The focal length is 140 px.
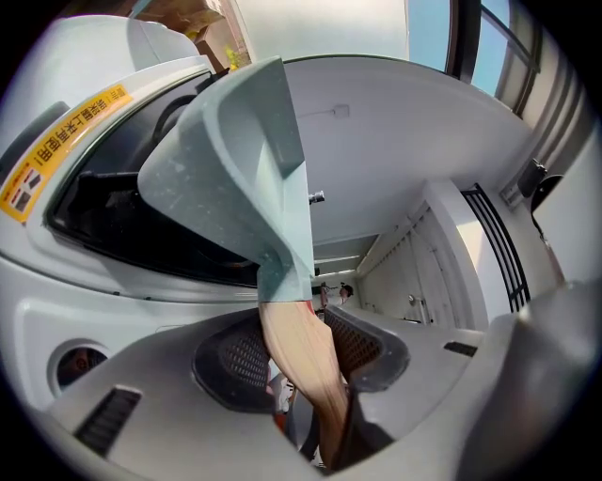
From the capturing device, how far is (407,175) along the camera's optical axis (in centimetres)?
128.4

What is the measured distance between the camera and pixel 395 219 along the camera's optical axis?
209.3 cm

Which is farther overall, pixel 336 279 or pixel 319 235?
pixel 336 279

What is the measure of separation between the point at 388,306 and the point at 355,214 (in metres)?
3.325

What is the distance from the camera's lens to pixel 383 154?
107.2 cm

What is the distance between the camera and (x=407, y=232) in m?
2.366

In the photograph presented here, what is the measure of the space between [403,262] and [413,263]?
1.264 ft

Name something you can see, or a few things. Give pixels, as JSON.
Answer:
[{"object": "glass", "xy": [112, 211]}, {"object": "handle", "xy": [298, 352]}]

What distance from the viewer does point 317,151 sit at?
104.2 centimetres

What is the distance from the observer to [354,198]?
159.2 cm

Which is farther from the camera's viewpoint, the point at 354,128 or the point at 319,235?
the point at 319,235

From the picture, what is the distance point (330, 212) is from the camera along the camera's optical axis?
179.0cm

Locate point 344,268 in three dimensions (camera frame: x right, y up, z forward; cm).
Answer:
(164.1, -107.2, 510.8)

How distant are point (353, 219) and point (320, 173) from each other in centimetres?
99.6

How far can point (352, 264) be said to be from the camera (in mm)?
4870

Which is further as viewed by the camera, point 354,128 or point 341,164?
point 341,164

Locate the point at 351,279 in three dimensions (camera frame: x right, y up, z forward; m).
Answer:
(2.007, -1.589, 5.345)

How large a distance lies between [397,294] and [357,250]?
153.6 centimetres
